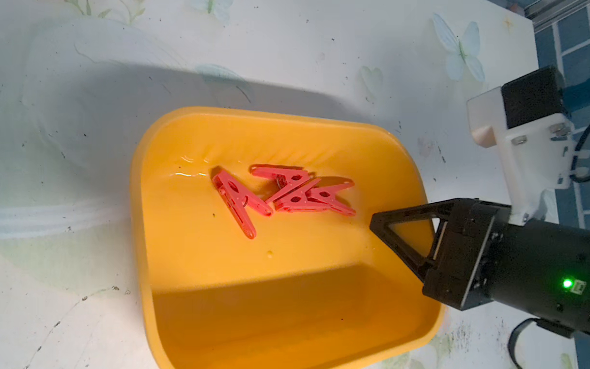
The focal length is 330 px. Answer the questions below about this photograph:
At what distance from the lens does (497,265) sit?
24.4cm

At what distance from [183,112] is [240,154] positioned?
74 mm

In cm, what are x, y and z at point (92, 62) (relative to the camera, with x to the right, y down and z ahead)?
(-14.8, -8.4, 22.6)

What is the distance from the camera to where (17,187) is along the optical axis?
17.9cm

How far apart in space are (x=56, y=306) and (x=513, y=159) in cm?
30.5

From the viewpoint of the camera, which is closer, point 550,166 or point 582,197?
point 550,166

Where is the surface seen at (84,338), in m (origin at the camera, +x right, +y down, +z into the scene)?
(-0.140, 0.095, 0.182)

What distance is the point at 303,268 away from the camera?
11.77 inches

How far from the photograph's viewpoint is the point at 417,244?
11.84 inches

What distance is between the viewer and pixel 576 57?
68.5cm

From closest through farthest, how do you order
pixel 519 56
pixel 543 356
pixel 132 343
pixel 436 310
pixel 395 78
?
1. pixel 132 343
2. pixel 436 310
3. pixel 395 78
4. pixel 543 356
5. pixel 519 56

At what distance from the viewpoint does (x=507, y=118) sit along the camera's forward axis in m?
0.242

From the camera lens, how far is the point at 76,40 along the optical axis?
222 millimetres

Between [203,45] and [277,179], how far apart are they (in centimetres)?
12.4

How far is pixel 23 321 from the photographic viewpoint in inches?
6.45

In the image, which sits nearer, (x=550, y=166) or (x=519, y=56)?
(x=550, y=166)

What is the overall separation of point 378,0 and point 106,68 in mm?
331

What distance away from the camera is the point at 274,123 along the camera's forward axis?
0.236 meters

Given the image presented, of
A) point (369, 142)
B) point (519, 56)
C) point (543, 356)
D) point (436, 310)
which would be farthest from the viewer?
point (519, 56)

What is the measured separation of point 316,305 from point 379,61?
0.891 feet

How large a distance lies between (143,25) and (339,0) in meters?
0.227

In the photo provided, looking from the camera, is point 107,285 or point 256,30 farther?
point 256,30

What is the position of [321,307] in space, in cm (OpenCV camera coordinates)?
(2.2, 10.7, 30.0)
